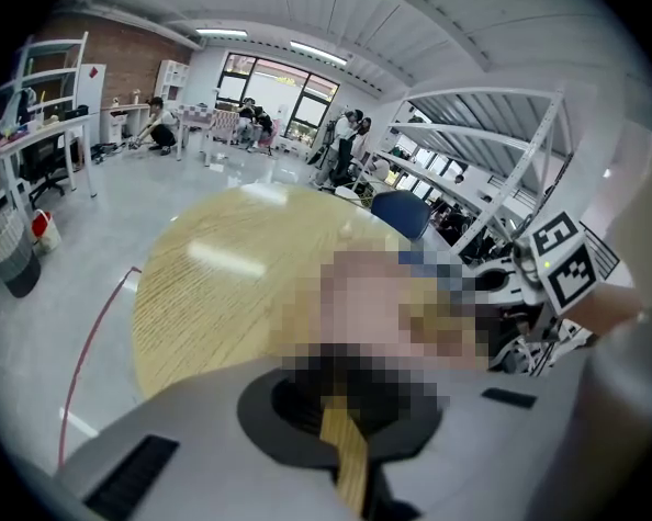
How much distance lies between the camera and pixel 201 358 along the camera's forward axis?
0.101 meters

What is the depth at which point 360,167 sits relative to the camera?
2.714 m

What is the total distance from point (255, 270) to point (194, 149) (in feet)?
12.361

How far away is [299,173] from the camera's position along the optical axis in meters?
3.323

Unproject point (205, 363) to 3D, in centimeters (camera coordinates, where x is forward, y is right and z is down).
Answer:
(10.0, -9.3, 7.9)

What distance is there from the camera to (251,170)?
8.325 feet

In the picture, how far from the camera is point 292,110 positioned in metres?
4.013

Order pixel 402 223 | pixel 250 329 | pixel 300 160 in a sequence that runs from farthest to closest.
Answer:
pixel 300 160 > pixel 402 223 > pixel 250 329

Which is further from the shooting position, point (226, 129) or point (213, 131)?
point (226, 129)

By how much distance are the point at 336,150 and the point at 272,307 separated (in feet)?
9.704

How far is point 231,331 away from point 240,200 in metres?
0.228

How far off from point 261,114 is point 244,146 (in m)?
0.977

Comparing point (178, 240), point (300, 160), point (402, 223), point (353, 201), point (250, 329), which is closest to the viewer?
point (250, 329)

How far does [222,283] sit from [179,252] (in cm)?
6.4

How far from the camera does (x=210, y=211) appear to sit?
0.214 meters

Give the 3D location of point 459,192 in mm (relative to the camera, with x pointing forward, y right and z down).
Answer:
(818, 824, -426)

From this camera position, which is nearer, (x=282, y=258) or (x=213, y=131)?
(x=282, y=258)

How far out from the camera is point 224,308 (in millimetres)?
137

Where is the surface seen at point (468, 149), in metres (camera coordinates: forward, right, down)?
(1.041, 1.270, -1.007)

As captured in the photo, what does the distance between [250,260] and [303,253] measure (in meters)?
0.075

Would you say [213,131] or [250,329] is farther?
[213,131]

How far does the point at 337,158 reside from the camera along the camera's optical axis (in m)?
2.508

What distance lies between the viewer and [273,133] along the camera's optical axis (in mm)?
3362
